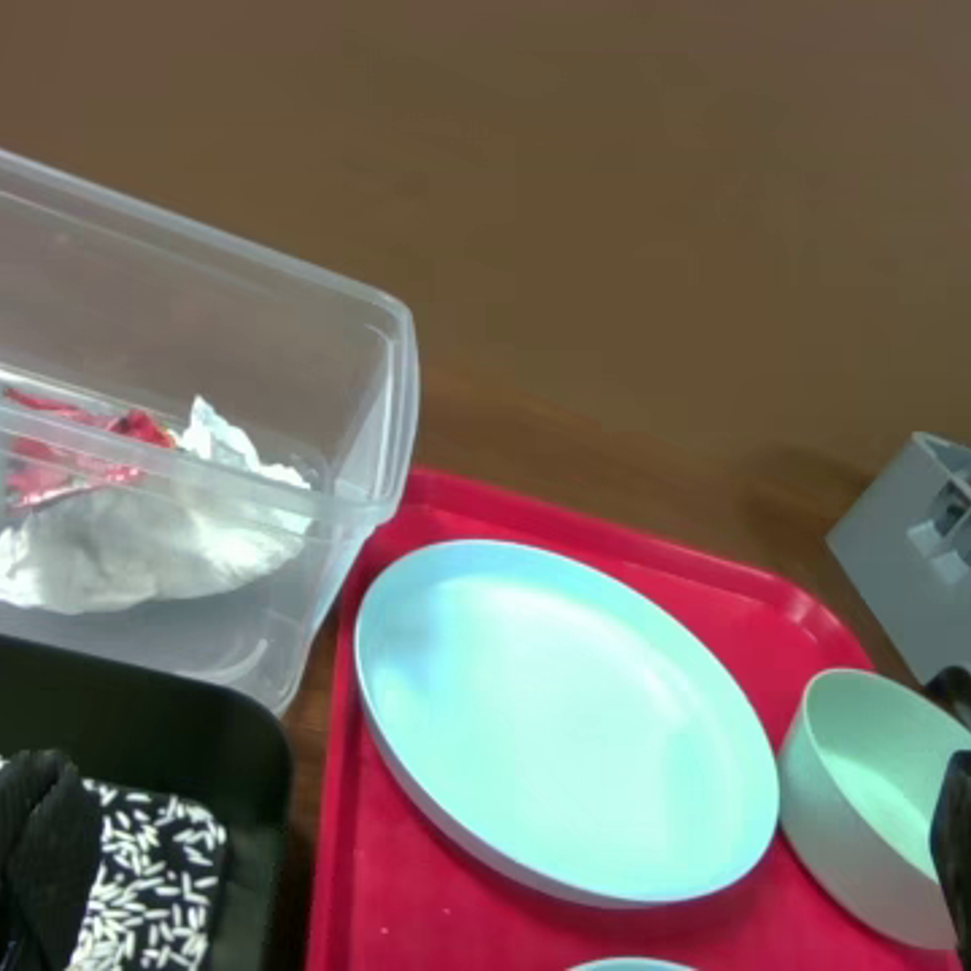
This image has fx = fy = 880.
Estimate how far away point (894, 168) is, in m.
0.583
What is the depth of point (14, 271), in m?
0.379
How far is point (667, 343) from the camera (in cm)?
63.3
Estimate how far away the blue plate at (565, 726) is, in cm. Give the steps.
Real size ≈ 18.0 cm
Edge pixels: (367, 598), (759, 860)
Apparent size = √((759 − 367)² + (860 − 598)²) = 471 px
Depth = focal length × real size / apparent size = 880 × 18.0 / 471 = 33.6 cm
